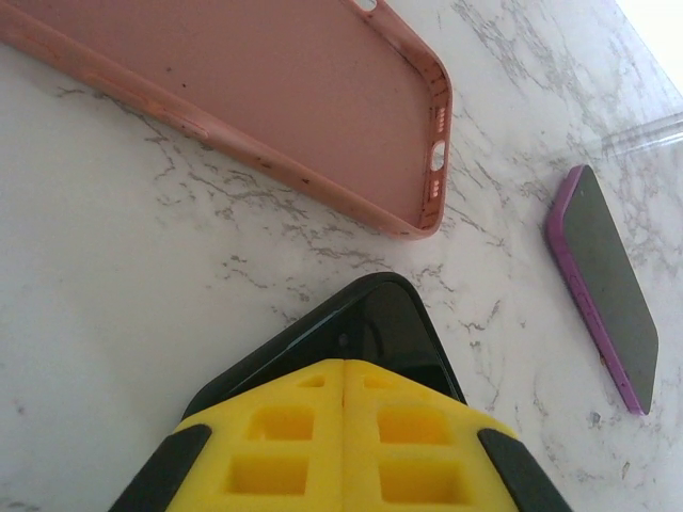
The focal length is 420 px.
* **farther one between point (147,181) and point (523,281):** point (523,281)
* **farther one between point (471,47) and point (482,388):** point (471,47)
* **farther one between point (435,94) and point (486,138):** point (486,138)
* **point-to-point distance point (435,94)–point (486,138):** 4.2 centimetres
